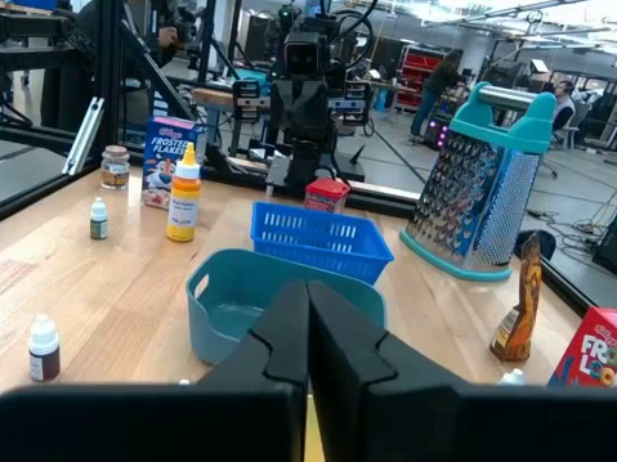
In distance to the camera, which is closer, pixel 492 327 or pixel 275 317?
pixel 275 317

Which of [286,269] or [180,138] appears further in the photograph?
[180,138]

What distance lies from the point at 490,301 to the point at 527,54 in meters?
4.274

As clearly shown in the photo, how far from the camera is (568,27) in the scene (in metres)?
3.889

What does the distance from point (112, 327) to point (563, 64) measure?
185.01 inches

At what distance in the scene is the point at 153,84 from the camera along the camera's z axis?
0.689m

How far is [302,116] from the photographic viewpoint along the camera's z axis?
53.1 cm

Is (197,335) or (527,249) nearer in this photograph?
(197,335)

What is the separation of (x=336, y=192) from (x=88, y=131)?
16.99 inches

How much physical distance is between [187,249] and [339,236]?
0.193 m

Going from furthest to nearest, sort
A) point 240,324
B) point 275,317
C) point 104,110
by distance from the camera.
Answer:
point 104,110
point 240,324
point 275,317

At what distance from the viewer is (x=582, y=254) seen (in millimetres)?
3473

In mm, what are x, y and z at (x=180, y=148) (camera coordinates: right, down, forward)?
(-172, -111, 547)

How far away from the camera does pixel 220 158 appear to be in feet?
2.405

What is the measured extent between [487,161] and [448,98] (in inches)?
155.87

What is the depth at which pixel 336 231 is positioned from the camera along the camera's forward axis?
0.545m

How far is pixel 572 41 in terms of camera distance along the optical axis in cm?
392.5

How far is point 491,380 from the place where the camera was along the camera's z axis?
15.49 inches

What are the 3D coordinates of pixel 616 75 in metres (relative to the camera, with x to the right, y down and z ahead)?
(2.725, -1.389, 3.965)

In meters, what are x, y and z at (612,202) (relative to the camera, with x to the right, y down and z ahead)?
(2.613, -0.246, 3.854)

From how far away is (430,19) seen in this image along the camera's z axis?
13.067 feet

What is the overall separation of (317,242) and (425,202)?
0.196m

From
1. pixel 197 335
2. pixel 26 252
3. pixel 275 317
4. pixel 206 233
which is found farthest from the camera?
pixel 206 233
